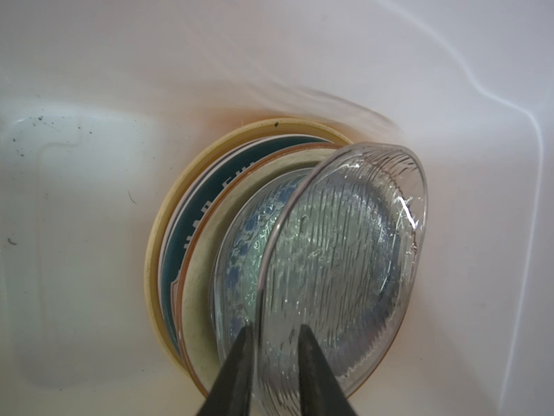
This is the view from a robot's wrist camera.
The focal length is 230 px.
Question: how much behind the point at <520, 334> is the point at <154, 362>
A rough figure will do. Reply in plain English.
Answer: Seen from the camera, the point at <154, 362> lies further off than the point at <520, 334> by about 5 cm.

Question: Work out how far the point at <543, 184> is from the camera's viewpoint. A rough figure will do. Reply in plain English.
Answer: In camera coordinates, the point at <543, 184> has a depth of 13 cm.

Question: Could you tell me how far apart the point at <215, 188> and the point at <199, 286> really are? A rough figure will do. Reply in plain English.
Answer: The distance from the point at <215, 188> to the point at <199, 286> is 5 cm.

Question: Which is nearer to the camera, would you say: the point at <215, 188> or the point at <252, 347>? Reply in plain English.
Answer: When the point at <215, 188> and the point at <252, 347> are compared by distance to the camera, the closer is the point at <252, 347>.

Question: depth of the point at <227, 184>
A rough figure will do. Reply in plain English.
Answer: The depth of the point at <227, 184> is 13 cm.

